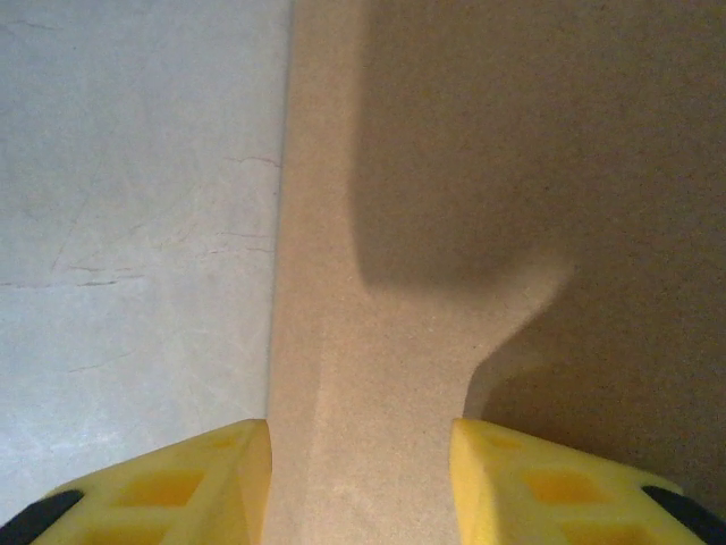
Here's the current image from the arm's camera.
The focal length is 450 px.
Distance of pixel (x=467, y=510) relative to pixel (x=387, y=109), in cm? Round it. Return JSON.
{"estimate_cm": 9}
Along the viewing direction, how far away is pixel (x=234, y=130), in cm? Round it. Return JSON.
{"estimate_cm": 14}
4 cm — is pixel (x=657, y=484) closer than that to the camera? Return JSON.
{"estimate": false}
